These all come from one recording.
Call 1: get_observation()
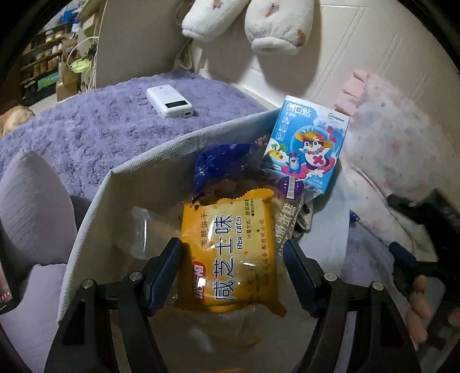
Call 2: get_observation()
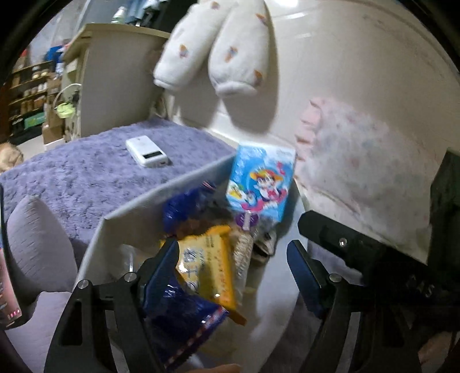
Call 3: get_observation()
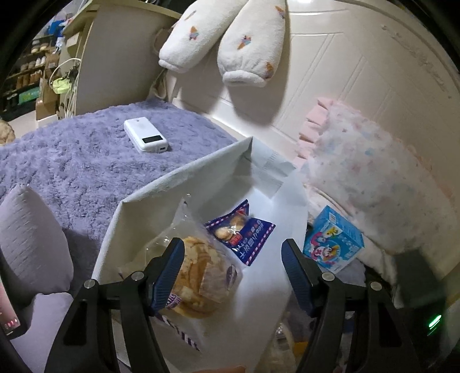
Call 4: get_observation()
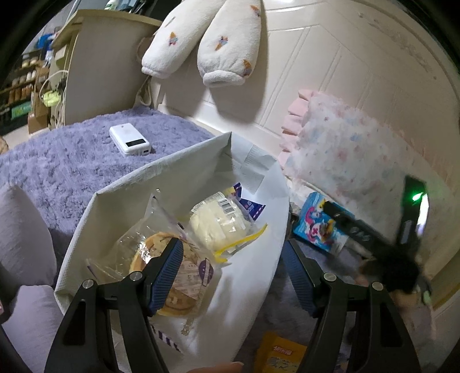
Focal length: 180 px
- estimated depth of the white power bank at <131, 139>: 31.6 centimetres
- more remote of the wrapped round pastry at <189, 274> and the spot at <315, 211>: the spot at <315, 211>
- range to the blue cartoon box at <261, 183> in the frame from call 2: 22.5 centimetres
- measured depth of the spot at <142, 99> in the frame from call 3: 53.1 centimetres
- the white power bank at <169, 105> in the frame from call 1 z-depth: 28.7 centimetres
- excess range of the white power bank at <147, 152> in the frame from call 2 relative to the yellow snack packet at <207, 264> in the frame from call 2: 21.1 centimetres
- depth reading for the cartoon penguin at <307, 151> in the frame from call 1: 17.7 centimetres
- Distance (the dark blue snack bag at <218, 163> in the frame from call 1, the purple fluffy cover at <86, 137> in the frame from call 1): 24.7 centimetres
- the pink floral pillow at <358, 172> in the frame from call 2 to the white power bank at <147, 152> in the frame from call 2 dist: 45.3 centimetres
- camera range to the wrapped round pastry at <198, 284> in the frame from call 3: 14.5 centimetres
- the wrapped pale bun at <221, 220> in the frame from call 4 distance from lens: 20.6 centimetres
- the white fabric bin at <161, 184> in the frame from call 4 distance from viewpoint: 19.3 centimetres
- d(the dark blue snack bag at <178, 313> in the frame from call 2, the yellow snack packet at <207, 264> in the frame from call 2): 5.1 centimetres
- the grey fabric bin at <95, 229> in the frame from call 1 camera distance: 7.6 centimetres
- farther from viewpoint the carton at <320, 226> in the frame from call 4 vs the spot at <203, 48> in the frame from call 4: the spot at <203, 48> in the frame from call 4
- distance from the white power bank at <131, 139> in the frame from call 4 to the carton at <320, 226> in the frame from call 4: 39.6 centimetres
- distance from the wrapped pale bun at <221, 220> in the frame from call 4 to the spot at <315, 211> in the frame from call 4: 15.1 centimetres
